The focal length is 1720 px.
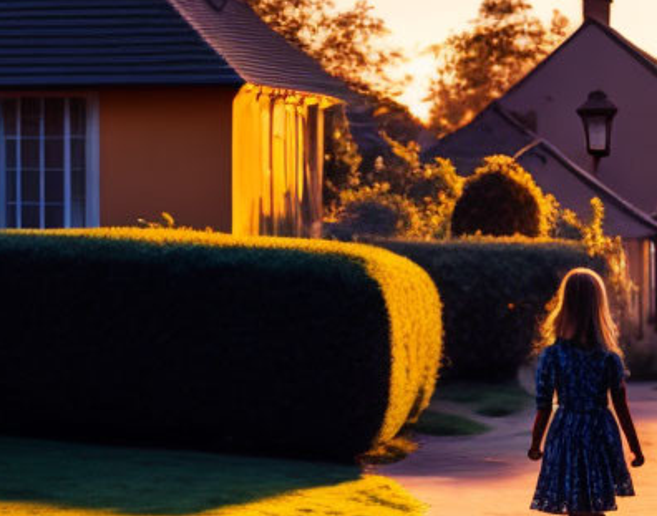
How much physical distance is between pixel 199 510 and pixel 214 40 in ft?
47.6

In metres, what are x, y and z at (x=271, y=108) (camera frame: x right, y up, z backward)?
(-1.00, 2.62, -30.32)

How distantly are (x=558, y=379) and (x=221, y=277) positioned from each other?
29.4 feet

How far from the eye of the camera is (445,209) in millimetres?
36443

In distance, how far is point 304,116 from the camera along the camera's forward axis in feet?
111

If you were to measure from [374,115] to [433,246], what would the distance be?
39.9 metres

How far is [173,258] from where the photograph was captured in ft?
65.7

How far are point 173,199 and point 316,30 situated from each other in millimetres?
42592

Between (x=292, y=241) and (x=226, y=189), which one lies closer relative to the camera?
(x=292, y=241)

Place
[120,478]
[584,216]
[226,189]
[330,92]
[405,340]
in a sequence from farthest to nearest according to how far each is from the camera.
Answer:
[584,216]
[330,92]
[226,189]
[405,340]
[120,478]

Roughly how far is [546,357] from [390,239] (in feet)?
61.5

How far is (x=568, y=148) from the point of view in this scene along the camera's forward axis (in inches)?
2181

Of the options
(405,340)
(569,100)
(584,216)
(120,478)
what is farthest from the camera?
(569,100)

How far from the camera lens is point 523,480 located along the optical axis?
19015 millimetres

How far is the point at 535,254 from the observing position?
30624mm

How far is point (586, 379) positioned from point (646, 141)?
43368 millimetres

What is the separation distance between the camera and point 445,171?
38332mm

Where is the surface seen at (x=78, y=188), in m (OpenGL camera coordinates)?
(-4.01, 1.13, -28.11)

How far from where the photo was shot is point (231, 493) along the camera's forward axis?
16.4 m

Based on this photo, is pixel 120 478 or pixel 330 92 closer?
pixel 120 478

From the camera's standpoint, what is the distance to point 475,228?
114ft

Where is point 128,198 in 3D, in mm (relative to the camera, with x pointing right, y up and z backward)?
(-3184, 960, -27811)
